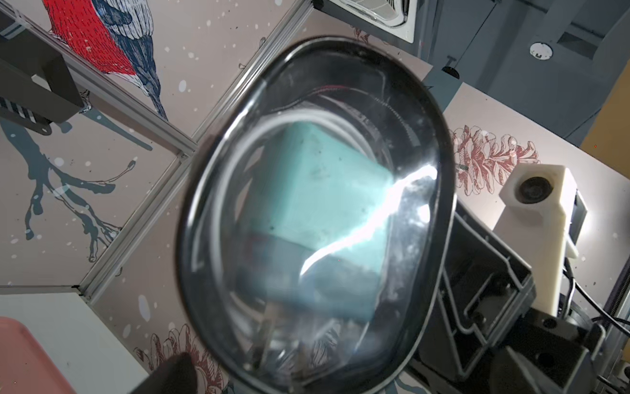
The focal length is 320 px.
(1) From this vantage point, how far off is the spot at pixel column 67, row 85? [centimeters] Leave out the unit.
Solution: 49.8
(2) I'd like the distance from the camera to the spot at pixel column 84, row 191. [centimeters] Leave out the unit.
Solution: 75.0
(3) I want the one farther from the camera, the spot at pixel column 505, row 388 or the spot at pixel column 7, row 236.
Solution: spot at pixel column 7, row 236
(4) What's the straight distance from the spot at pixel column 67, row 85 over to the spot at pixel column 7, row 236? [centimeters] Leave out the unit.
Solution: 36.1
